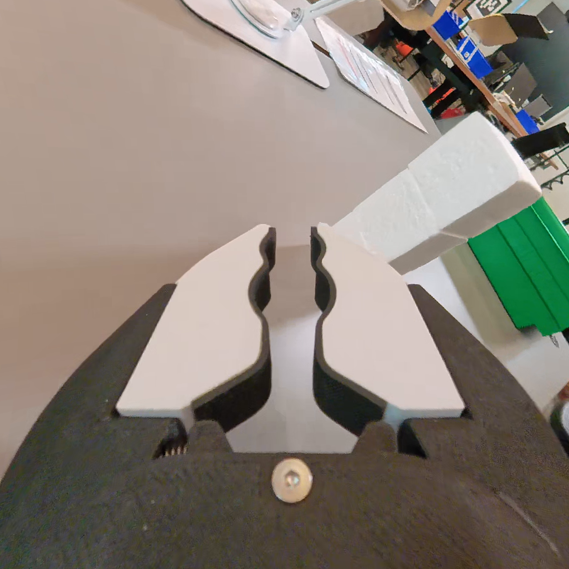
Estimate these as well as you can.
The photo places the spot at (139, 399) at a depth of 69 millimetres.
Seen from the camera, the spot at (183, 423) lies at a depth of 66 millimetres.
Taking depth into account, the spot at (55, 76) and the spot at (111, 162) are 63 millimetres apart.
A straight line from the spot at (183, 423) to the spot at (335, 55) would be 635 millimetres long.
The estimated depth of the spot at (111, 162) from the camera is 192 millimetres.
